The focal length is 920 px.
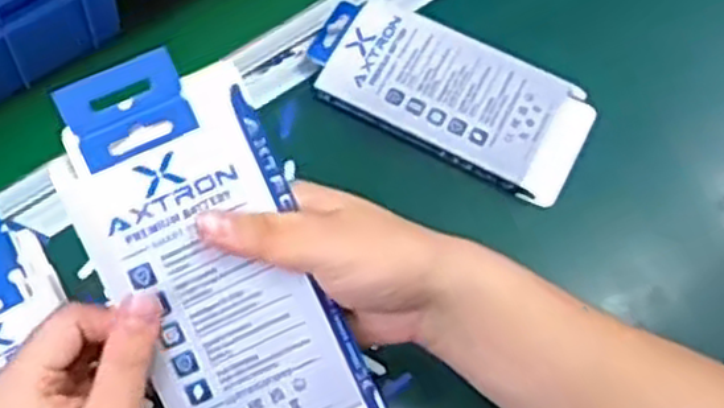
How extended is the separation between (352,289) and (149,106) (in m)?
0.113

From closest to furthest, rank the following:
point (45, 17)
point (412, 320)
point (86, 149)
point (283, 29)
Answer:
point (86, 149) → point (412, 320) → point (45, 17) → point (283, 29)

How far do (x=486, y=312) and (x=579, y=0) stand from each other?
387 mm

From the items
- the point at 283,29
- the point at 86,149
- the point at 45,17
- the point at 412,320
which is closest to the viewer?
the point at 86,149

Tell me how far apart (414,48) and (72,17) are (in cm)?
19.8

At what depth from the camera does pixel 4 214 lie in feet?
1.667

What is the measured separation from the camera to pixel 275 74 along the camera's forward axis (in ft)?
1.857

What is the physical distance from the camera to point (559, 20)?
0.726 m

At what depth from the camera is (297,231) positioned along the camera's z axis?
37.7 cm

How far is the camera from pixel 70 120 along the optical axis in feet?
1.197

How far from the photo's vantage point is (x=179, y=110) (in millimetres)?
375

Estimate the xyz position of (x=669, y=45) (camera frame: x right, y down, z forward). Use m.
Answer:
(0.237, -0.122, 0.721)

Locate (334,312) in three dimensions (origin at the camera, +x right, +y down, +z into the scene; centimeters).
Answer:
(-1.2, 4.6, 39.4)

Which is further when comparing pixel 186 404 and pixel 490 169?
pixel 490 169

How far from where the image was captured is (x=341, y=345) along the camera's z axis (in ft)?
1.291

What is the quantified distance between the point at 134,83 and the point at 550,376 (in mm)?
222

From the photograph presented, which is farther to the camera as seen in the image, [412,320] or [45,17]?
[45,17]

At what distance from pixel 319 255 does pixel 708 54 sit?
1.505 feet

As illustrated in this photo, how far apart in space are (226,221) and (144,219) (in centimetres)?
3.5

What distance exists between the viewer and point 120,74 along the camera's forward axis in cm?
37.3

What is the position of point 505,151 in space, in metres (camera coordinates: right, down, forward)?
(0.083, -0.030, 0.535)

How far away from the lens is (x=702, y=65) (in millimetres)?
719

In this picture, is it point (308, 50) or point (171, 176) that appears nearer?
point (171, 176)
